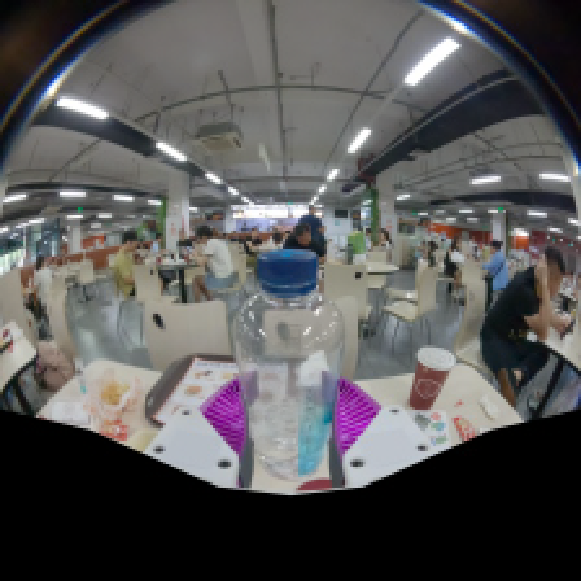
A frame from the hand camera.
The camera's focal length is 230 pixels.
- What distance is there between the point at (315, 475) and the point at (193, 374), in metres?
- Around 0.395 metres.
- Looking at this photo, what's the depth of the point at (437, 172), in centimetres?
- 485.7 centimetres.
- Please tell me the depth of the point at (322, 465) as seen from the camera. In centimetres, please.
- 27.9 centimetres.
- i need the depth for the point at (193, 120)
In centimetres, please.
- 325.7 centimetres.
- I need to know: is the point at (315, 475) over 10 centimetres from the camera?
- Yes
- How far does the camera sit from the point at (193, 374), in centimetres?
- About 51.7 centimetres from the camera.
